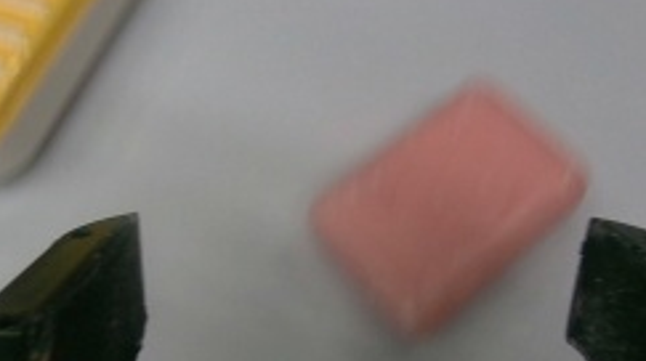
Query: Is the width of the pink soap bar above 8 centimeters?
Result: no
